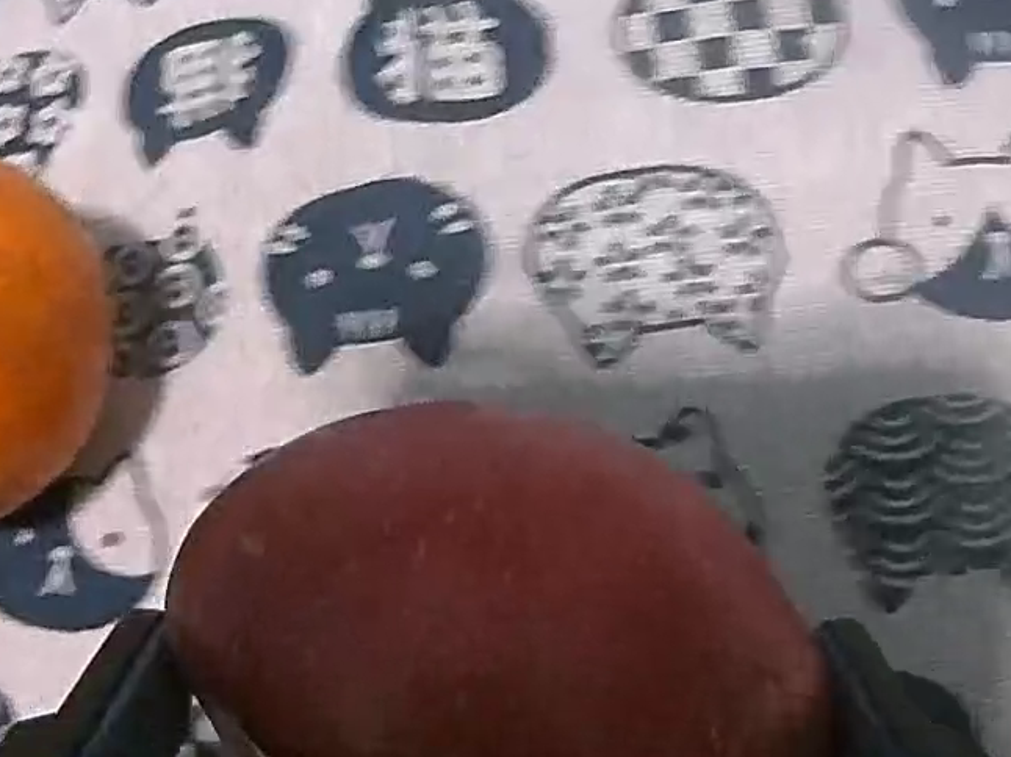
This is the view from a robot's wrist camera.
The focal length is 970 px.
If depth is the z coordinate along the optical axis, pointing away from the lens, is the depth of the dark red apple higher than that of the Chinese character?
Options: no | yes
no
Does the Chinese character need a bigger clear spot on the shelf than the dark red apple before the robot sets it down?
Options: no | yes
no
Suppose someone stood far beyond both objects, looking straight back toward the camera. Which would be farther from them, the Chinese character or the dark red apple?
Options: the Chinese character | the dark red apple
the dark red apple
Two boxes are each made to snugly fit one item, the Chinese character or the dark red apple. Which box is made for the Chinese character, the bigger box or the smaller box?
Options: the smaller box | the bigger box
the smaller box
